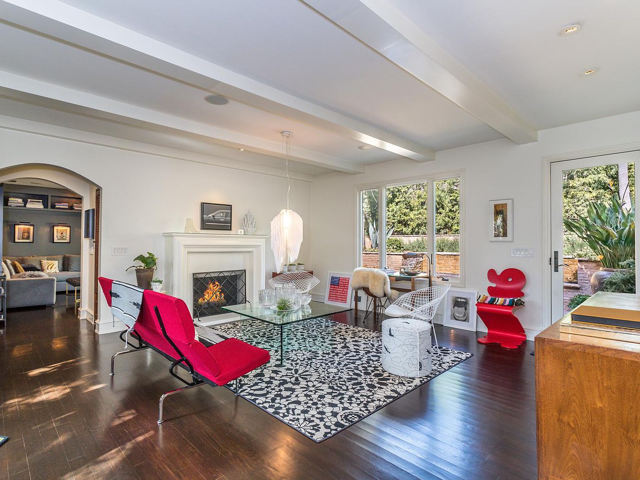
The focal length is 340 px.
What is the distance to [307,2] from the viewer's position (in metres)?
2.00

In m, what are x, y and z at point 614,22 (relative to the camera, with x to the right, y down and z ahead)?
(2.08, -1.54, 2.53)

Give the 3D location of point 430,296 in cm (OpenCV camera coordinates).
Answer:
(136, 69, 434)

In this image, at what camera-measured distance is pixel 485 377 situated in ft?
11.4

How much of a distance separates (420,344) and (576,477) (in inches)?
88.7

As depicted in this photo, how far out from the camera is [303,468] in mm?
2027

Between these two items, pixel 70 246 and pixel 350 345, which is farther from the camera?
pixel 70 246

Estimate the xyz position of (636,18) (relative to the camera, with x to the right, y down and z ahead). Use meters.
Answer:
(2.18, -1.54, 2.48)

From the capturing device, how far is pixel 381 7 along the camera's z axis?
7.22 feet

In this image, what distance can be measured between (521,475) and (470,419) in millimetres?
618

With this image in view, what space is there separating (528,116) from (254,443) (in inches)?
183

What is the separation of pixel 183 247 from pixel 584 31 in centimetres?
515

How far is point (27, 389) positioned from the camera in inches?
116

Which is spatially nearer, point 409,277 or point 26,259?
point 409,277

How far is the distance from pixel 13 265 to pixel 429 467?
944 cm

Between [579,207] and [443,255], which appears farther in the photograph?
[443,255]

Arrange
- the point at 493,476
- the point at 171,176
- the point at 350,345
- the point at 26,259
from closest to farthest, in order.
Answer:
the point at 493,476, the point at 350,345, the point at 171,176, the point at 26,259

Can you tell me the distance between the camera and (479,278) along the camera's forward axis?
5460mm

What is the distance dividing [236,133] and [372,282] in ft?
9.91

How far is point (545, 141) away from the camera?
15.9 ft

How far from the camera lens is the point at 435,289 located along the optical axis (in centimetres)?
431

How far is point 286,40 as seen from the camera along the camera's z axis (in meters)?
2.64

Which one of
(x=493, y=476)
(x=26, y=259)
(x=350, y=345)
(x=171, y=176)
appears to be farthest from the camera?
(x=26, y=259)
